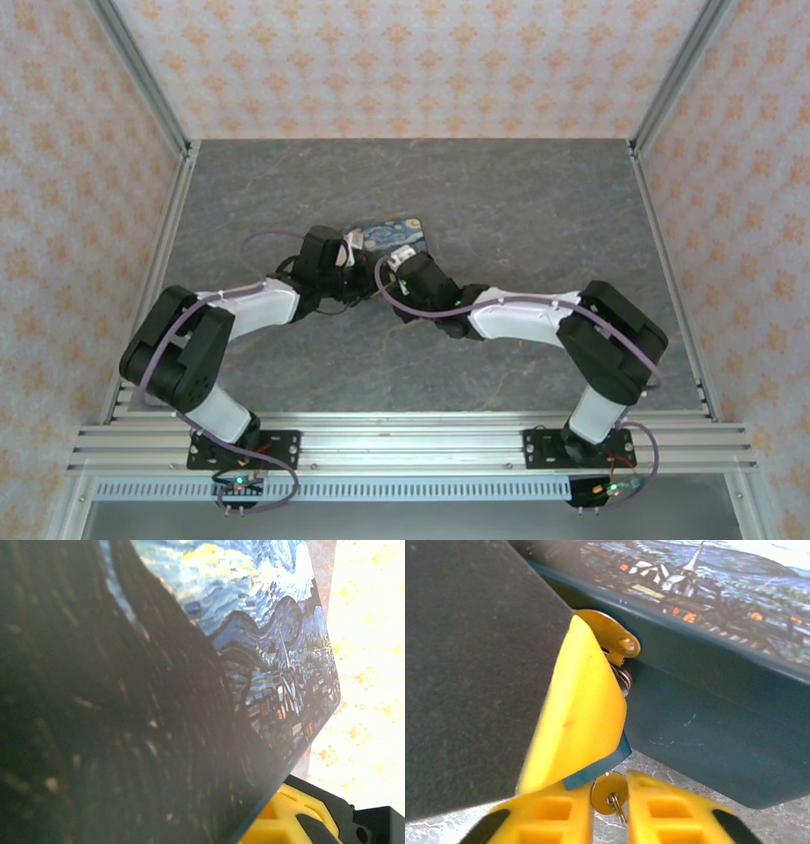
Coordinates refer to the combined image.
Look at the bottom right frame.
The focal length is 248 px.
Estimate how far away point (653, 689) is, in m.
0.084
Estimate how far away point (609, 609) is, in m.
0.065
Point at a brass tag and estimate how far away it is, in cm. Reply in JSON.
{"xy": [609, 792], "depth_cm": 8.0}
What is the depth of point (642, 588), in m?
0.074
